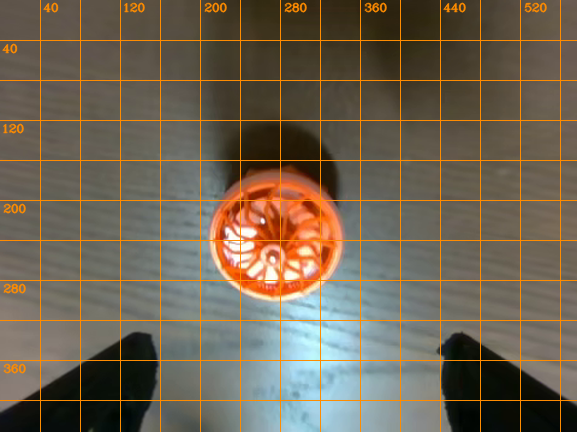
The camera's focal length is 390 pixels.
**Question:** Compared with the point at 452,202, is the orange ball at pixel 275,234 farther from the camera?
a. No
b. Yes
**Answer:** a

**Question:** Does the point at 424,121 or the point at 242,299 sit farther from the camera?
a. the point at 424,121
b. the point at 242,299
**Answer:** b

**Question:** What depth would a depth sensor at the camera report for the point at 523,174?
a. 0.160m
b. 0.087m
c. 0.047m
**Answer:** a

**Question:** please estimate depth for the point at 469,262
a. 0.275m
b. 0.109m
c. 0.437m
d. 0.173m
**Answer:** d

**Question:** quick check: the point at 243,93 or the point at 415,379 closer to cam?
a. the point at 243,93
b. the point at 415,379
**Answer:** a

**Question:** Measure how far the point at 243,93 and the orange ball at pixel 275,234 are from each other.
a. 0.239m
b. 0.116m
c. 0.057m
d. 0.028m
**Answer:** c

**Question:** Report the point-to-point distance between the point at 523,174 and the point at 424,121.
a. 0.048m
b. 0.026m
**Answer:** a

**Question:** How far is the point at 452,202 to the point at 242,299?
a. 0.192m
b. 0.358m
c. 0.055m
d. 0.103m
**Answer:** d

